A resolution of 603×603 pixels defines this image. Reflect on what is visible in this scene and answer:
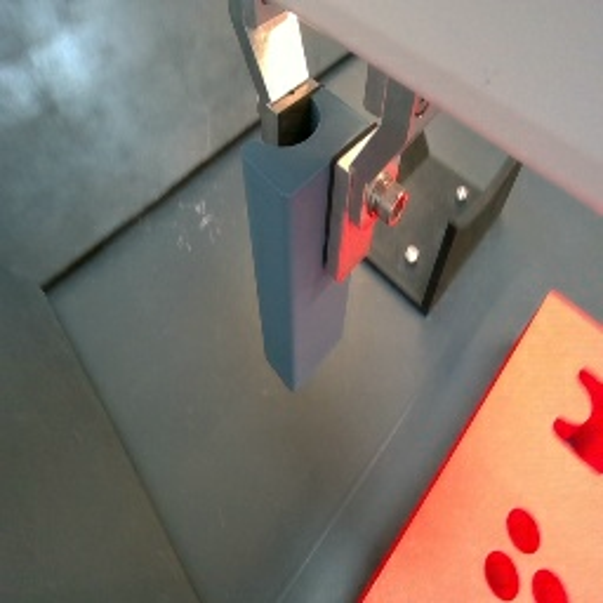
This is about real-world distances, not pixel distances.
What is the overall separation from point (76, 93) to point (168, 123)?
7.3 centimetres

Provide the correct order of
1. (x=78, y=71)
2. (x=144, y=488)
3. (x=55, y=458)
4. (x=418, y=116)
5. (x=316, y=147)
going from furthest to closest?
(x=78, y=71) > (x=144, y=488) > (x=55, y=458) > (x=316, y=147) > (x=418, y=116)

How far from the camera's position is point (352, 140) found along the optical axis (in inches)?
4.62

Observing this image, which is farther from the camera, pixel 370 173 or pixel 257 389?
pixel 257 389

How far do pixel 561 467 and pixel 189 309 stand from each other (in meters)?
0.248

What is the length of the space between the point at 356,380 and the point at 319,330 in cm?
9.3

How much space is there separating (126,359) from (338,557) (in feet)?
0.588

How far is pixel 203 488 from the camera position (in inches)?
9.06

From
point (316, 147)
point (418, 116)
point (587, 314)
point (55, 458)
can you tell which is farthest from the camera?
point (587, 314)

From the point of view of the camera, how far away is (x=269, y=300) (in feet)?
0.524

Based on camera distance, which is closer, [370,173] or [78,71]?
[370,173]

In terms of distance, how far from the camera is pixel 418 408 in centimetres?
25.0

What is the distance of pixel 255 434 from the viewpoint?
0.802 feet

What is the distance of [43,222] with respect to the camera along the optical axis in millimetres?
291

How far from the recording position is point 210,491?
0.229 m

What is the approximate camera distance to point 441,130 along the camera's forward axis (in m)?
0.379

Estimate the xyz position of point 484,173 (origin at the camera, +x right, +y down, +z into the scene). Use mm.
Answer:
(182, -94, 351)

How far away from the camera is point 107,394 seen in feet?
0.850

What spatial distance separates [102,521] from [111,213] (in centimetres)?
19.6

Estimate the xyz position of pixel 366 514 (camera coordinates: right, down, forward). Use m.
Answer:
(0.043, 0.095, 0.221)

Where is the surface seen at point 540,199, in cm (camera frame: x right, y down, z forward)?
(22.5, -7.2, 33.4)

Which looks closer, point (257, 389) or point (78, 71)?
point (257, 389)

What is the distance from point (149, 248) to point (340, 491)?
0.216 meters
